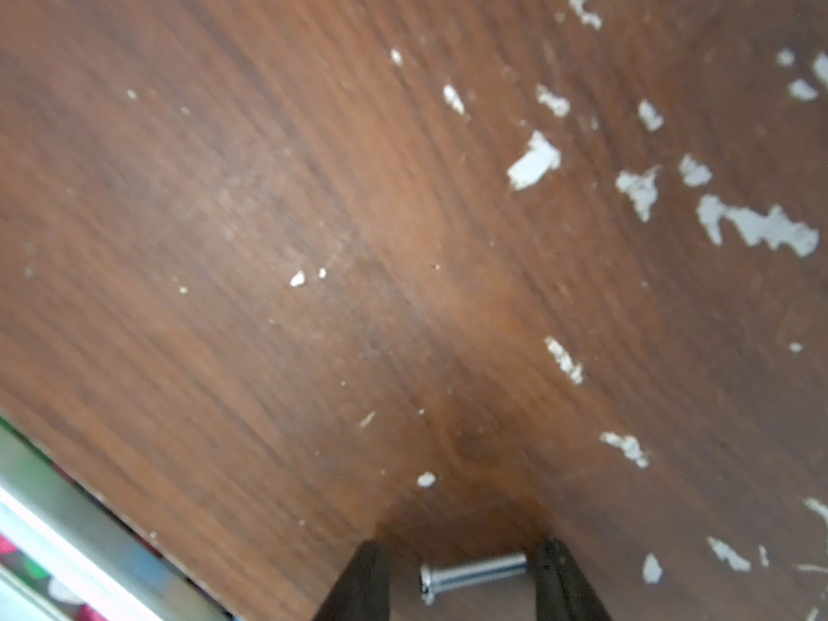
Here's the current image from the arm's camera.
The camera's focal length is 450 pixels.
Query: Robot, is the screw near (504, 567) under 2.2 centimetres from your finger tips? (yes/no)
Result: Yes.
